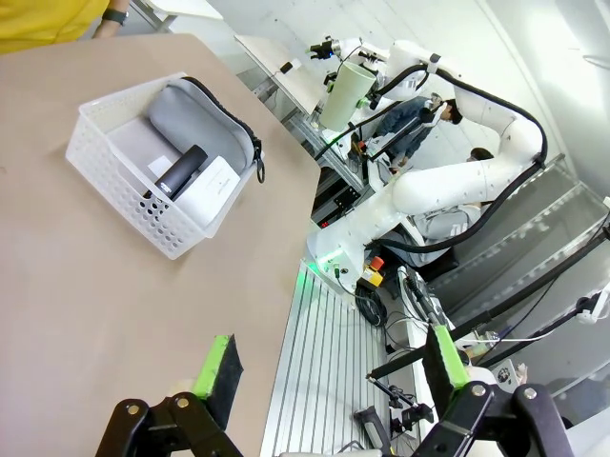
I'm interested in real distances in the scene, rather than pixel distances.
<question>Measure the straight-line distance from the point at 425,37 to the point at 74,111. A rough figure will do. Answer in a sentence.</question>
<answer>The point at 425,37 and the point at 74,111 sit about 253 cm from each other.</answer>
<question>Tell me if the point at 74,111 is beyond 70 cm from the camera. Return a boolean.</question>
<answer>False</answer>
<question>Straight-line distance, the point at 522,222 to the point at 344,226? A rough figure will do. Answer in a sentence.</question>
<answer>distance from the point at 522,222 to the point at 344,226 is roughly 241 cm</answer>
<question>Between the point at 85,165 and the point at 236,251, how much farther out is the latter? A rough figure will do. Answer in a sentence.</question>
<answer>Subtracting the depth of the point at 85,165 from that of the point at 236,251 gives 18 cm.</answer>
